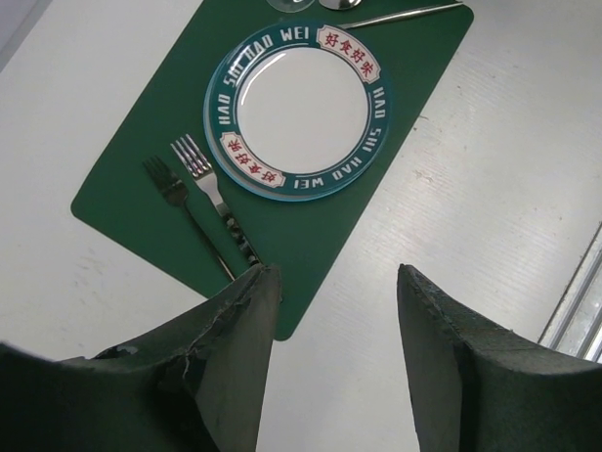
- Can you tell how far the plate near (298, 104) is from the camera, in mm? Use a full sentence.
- Relative to the camera, the plate near (298, 104) sits at a depth of 480 mm.
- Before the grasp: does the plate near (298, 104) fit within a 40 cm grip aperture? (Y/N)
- Y
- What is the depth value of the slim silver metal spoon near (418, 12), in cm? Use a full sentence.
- The camera sees the slim silver metal spoon near (418, 12) at a depth of 49.6 cm.
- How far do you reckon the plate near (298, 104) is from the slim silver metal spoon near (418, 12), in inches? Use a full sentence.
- The 3D distance between the plate near (298, 104) and the slim silver metal spoon near (418, 12) comes to 7.1 in.
